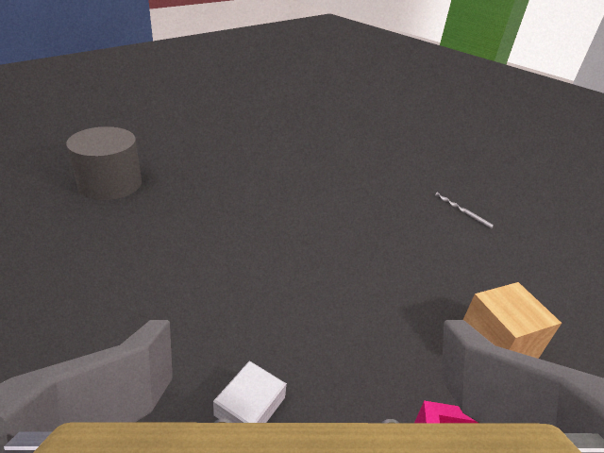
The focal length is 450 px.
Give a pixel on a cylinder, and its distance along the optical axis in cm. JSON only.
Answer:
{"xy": [105, 162], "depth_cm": 34.0}

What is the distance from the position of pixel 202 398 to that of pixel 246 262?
0.106 meters

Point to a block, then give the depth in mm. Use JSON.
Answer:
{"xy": [250, 396], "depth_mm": 216}

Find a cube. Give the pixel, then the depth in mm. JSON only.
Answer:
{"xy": [512, 319], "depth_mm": 246}

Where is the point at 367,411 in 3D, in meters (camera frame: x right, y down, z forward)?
(0.034, 0.096, 0.232)

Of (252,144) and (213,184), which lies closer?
(213,184)

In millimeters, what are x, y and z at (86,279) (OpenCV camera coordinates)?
(-139, 34, 288)

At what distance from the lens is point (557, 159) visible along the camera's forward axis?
489mm

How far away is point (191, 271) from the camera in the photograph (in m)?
0.302

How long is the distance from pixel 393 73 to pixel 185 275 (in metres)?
0.514

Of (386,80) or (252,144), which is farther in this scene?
(386,80)

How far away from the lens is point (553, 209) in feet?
1.331

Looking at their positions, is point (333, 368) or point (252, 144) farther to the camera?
point (252, 144)

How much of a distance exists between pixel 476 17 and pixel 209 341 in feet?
7.313

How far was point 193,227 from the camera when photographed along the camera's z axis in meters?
0.340

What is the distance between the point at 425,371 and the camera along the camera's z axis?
0.254 metres

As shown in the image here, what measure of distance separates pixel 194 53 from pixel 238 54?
0.065 meters

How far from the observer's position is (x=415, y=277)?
1.039 feet

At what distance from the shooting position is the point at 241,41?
0.748m

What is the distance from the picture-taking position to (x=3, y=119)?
0.453 metres
